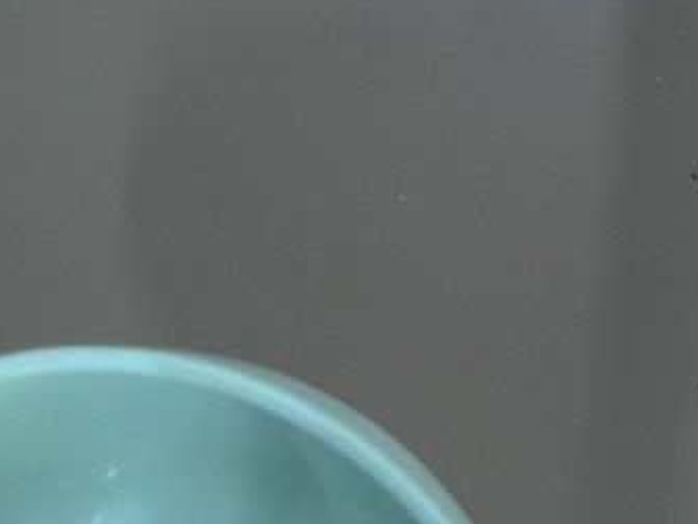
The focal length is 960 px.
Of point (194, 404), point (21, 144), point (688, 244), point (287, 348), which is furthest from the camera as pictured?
point (21, 144)

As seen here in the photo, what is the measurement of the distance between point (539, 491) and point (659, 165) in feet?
0.34

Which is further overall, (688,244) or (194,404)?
(688,244)

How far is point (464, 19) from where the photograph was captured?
11.09 inches

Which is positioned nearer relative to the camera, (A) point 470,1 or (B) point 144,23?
(A) point 470,1

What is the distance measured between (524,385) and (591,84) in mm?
91

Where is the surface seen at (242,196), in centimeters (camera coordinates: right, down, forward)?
(-3.3, -2.1, 30.6)

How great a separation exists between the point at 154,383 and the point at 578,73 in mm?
148

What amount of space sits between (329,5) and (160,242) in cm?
9.2

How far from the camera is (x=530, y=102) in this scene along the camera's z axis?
0.28m

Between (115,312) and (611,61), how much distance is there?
6.91 inches

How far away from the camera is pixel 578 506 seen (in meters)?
0.28

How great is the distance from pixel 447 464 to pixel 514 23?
5.24 inches

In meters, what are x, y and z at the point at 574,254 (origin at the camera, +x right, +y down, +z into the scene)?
(0.066, -0.002, 0.276)

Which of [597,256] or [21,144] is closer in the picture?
[597,256]

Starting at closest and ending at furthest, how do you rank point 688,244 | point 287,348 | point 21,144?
point 688,244 → point 287,348 → point 21,144

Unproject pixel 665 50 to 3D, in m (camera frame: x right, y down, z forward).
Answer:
(0.090, -0.060, 0.265)

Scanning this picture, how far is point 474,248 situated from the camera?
284mm

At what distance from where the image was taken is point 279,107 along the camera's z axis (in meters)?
0.30

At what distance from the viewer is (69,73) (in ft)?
1.05

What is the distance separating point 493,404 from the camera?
0.28 m

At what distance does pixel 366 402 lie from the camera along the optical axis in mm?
297

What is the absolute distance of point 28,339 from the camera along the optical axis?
1.088 feet
